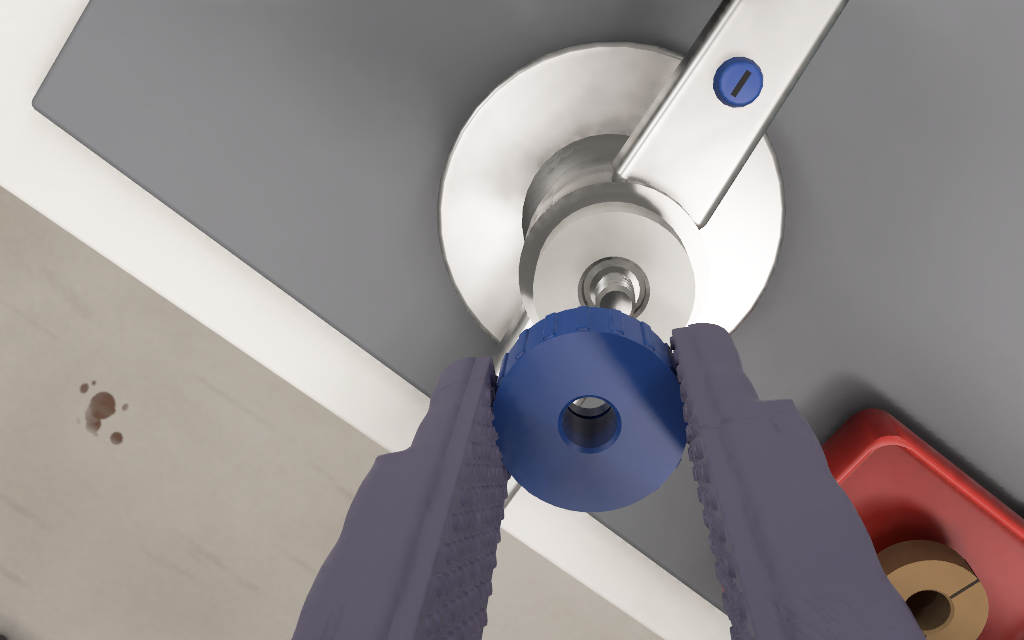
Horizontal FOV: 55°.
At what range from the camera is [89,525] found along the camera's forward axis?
4.822 ft

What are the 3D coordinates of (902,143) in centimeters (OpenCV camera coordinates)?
(13.3, -6.0, 33.4)

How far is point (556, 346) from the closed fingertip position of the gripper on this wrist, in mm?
25

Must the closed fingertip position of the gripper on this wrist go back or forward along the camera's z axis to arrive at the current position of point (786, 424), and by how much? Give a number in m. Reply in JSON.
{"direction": "back", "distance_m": 0.060}

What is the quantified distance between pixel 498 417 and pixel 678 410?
35mm

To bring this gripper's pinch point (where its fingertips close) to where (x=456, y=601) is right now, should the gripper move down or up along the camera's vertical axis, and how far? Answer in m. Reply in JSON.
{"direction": "down", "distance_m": 0.023}

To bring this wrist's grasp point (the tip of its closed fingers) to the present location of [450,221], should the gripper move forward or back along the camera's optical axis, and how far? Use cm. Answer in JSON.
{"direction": "forward", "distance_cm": 13.5}

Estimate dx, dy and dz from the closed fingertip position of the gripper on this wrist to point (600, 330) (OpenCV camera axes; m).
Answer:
(0.000, -0.014, -0.021)

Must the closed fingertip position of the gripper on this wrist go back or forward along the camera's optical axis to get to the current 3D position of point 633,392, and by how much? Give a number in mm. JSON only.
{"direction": "back", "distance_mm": 19}

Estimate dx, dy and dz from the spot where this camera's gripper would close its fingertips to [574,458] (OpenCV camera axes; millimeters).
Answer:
(-4, 12, -14)

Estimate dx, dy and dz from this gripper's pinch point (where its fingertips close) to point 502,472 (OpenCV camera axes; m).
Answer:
(-0.018, 0.014, -0.016)

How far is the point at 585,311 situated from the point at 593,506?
0.039m

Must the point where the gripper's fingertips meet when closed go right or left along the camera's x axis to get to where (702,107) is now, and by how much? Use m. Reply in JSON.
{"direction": "right", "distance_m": 0.034}

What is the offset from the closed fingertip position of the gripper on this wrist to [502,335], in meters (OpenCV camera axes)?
(-0.020, -0.010, 0.146)

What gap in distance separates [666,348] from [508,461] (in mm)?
39

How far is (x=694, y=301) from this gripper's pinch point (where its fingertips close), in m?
0.073

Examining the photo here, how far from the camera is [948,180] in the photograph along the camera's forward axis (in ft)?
1.104

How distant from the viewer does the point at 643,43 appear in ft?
1.054

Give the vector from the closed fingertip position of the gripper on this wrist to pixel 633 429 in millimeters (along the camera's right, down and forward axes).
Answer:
(7, 6, -17)

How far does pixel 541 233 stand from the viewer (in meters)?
0.266
